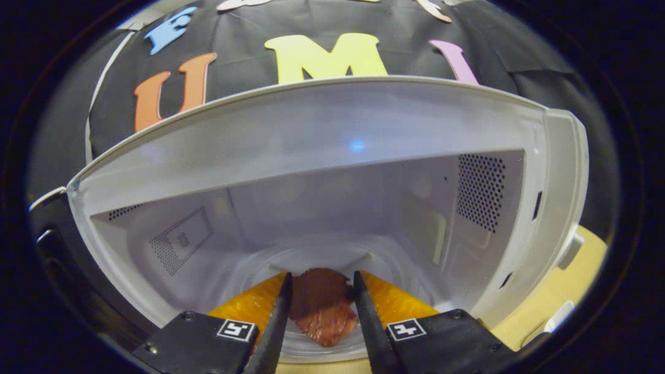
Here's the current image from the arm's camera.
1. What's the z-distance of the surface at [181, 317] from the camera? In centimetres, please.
5.0cm
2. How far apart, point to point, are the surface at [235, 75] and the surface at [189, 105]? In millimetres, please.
160mm
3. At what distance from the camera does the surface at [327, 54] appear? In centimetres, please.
46.5cm
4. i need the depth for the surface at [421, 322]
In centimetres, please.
6.1cm
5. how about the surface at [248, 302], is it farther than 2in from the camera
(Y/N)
Y
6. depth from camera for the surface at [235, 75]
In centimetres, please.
41.8cm
